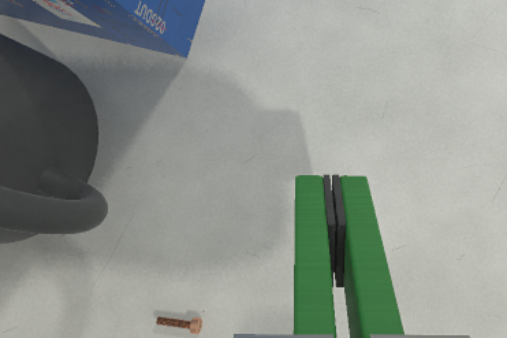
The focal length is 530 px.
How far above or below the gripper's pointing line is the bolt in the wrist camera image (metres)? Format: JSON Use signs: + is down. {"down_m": 0.059}
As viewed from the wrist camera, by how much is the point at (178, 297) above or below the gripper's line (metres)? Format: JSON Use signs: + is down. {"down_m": 0.055}
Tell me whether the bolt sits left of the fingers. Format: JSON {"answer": true}
